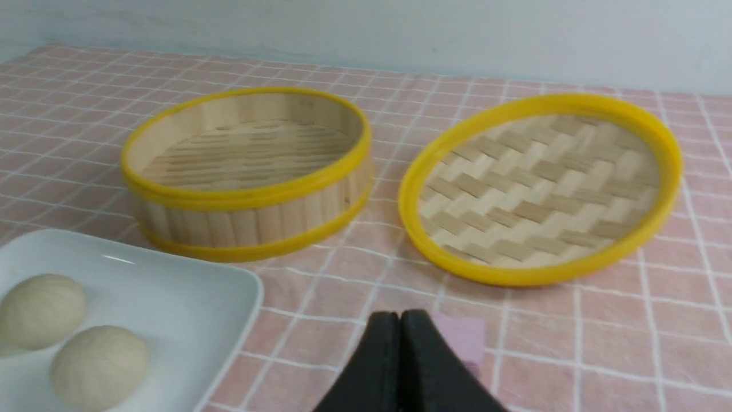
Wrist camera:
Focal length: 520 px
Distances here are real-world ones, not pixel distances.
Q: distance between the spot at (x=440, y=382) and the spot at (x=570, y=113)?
18in
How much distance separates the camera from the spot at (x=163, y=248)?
18in
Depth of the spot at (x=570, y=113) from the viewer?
19in
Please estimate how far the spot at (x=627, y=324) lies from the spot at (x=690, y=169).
10in
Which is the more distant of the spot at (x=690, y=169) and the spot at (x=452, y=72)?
the spot at (x=452, y=72)
